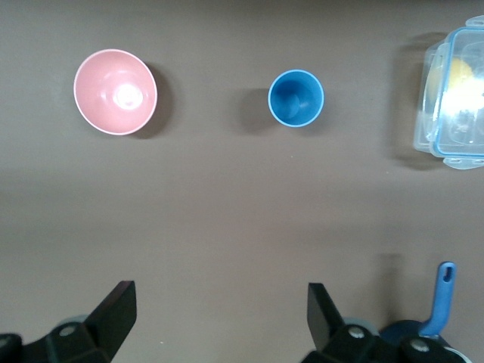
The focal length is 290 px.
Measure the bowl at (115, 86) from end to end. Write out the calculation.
Physical span ≈ 13.6 cm
Opposite edges: (84, 61), (146, 123)
Span in pixels = √((146 − 84)² + (123 − 61)²) = 88 px
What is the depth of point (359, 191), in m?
0.569
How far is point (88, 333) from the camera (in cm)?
10.8
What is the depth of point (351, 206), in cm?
57.4
